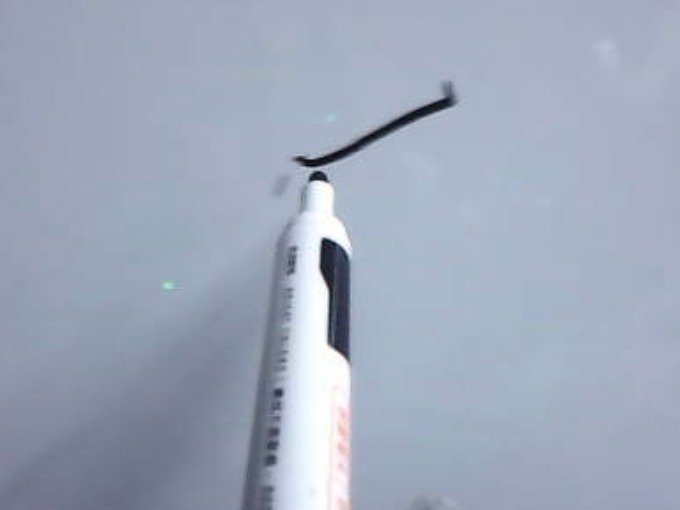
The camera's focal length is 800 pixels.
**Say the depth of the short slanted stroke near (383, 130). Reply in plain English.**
Close to 21.8 centimeters.

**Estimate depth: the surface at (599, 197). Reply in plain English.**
Its depth is about 20.7 centimeters.

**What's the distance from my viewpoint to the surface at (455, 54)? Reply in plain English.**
About 21.0 centimeters.

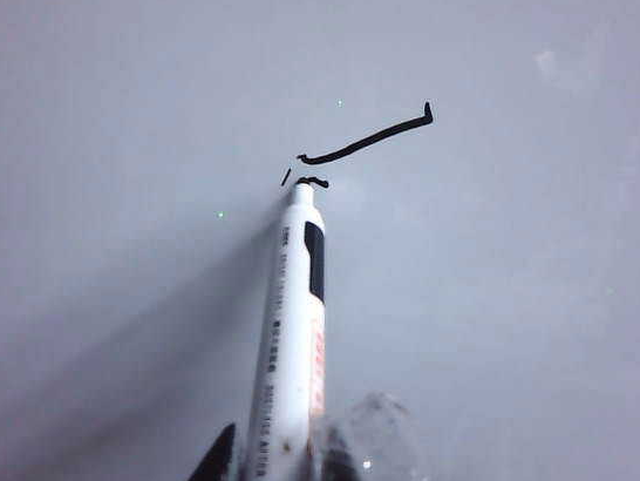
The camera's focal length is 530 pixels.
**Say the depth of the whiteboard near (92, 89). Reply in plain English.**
Close to 20.0 centimeters.

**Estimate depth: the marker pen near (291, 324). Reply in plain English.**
Its depth is about 12.0 centimeters.

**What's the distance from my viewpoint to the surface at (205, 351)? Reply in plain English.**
About 21.1 centimeters.

